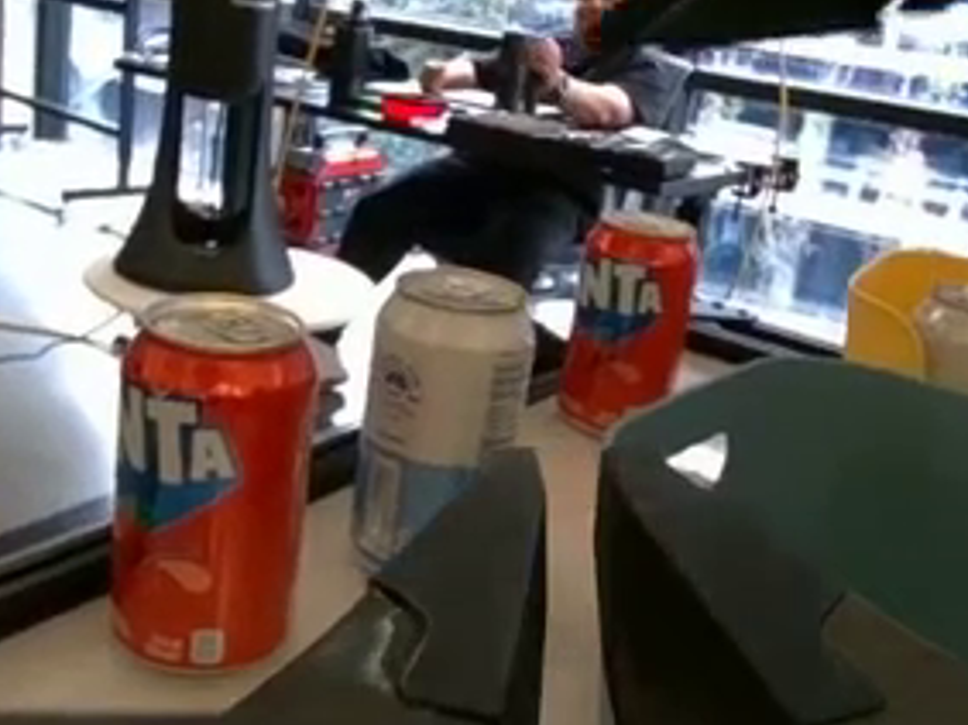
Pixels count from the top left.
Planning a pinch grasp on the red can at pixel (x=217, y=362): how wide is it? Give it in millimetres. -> 62 millimetres
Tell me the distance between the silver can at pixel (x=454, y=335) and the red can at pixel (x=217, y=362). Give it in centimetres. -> 10.7 centimetres
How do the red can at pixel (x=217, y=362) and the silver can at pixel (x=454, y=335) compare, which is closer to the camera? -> the red can
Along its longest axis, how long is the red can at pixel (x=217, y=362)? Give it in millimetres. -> 130 millimetres
